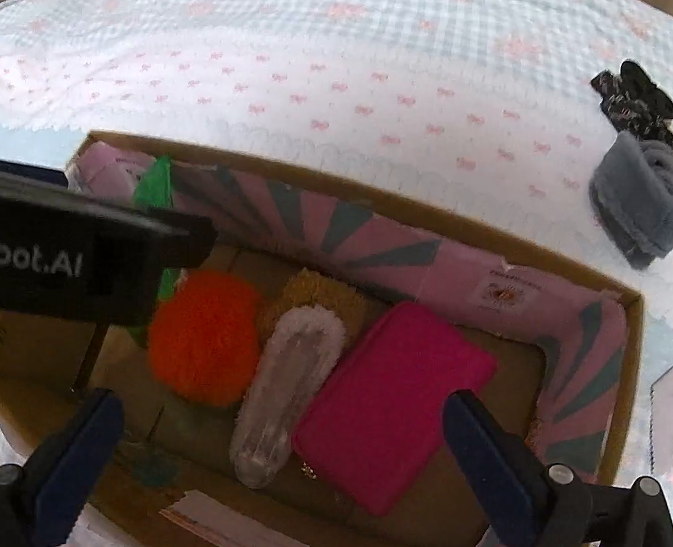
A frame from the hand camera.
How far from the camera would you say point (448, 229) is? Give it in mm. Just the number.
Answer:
149
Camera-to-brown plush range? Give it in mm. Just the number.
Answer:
187
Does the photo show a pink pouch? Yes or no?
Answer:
yes
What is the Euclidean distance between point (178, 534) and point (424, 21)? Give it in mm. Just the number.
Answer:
464
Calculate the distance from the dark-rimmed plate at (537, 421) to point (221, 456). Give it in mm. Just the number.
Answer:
no dark-rimmed plate visible
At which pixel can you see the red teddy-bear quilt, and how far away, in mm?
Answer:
not found
